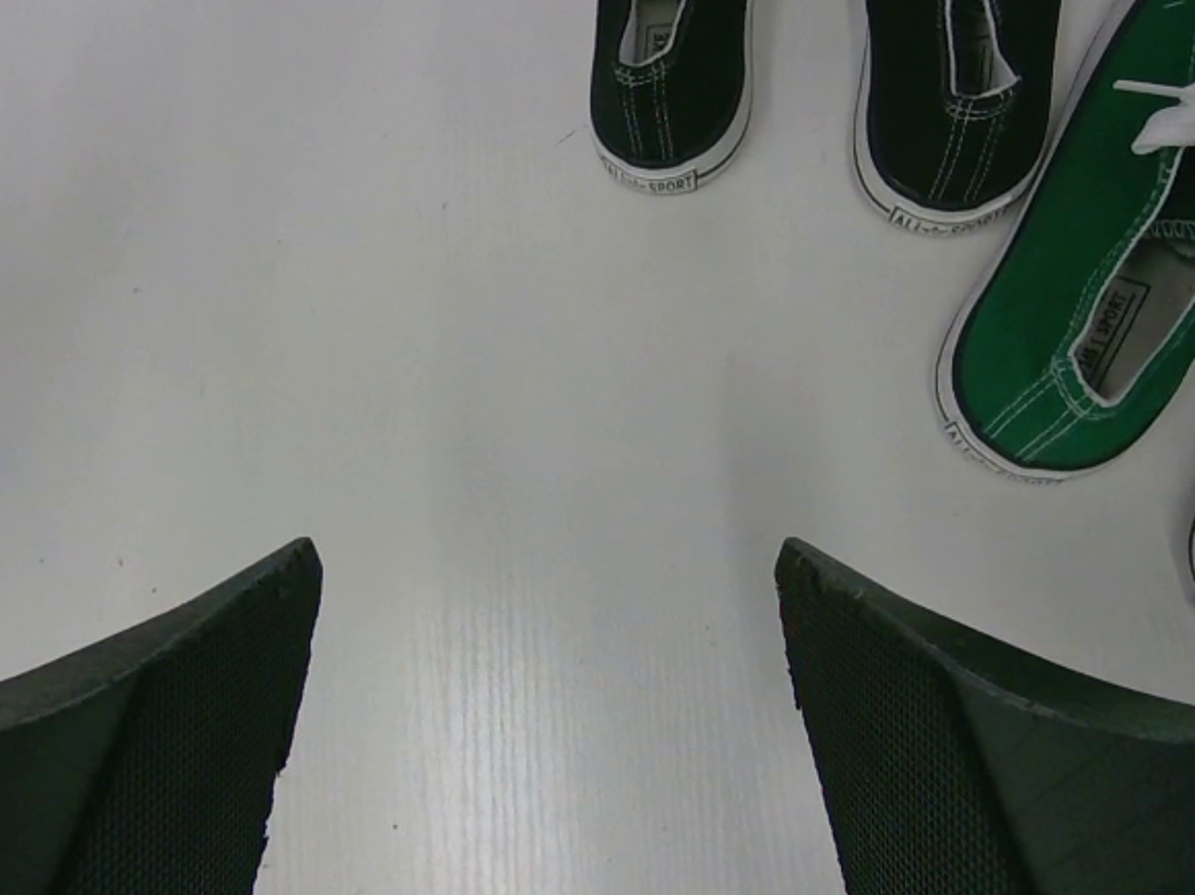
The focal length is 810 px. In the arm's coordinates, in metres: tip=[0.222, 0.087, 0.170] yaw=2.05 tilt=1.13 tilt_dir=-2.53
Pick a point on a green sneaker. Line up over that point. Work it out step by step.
Green sneaker: at (1080, 334)
Spot straight below the gripper: (667, 601)
Gap right in the image ≈ 0.125 m
Gap up in the image ≈ 0.065 m
Image right, in the arm's axes = (cos(yaw), sin(yaw)) = (cos(2.05), sin(2.05)) = (-0.461, 0.887)
Image up, in the arm's axes = (-sin(yaw), cos(yaw)) = (-0.887, -0.461)
Move = gap right × image right + gap up × image up = 0.125 × (-0.461, 0.887) + 0.065 × (-0.887, -0.461) = (-0.115, 0.081) m
New position = tip + move = (0.222, 0.087) + (-0.115, 0.081) = (0.107, 0.168) m
Length of the move = √((-0.115)² + 0.081²) = 0.141 m
Lined up already (within 0.02 m)? 0.141 ≥ 0.02, so no
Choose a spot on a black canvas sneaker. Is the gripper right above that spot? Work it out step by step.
Black canvas sneaker: at (953, 112)
Spot straight below the gripper: (667, 601)
Gap right in the image ≈ 0.101 m
Gap up in the image ≈ 0.137 m
Image right, in the arm's axes = (cos(yaw), sin(yaw)) = (cos(2.05), sin(2.05)) = (-0.461, 0.887)
Image up, in the arm's axes = (-sin(yaw), cos(yaw)) = (-0.887, -0.461)
Move = gap right × image right + gap up × image up = 0.101 × (-0.461, 0.887) + 0.137 × (-0.887, -0.461) = (-0.168, 0.026) m
New position = tip + move = (0.222, 0.087) + (-0.168, 0.026) = (0.054, 0.113) m
Length of the move = √((-0.168)² + 0.026²) = 0.170 m
Lined up (within 0.02 m)? 0.170 ≥ 0.02, so no
